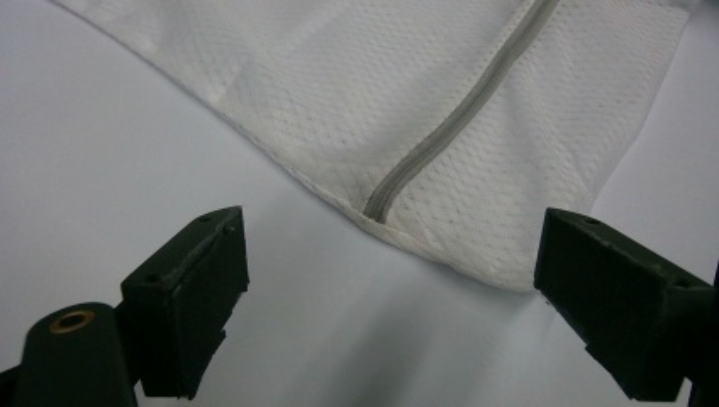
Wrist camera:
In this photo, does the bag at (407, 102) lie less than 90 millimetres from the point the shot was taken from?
no
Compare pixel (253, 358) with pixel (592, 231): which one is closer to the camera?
pixel (592, 231)
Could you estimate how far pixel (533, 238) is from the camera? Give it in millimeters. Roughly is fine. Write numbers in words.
one hundred seventy-three millimetres
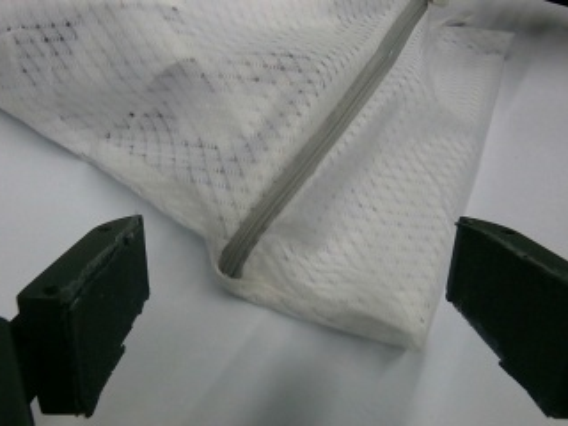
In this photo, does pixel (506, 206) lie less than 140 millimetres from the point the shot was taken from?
no
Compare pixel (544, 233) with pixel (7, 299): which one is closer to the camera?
pixel (7, 299)
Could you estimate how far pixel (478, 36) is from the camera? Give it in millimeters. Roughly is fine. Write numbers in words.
three hundred nine millimetres
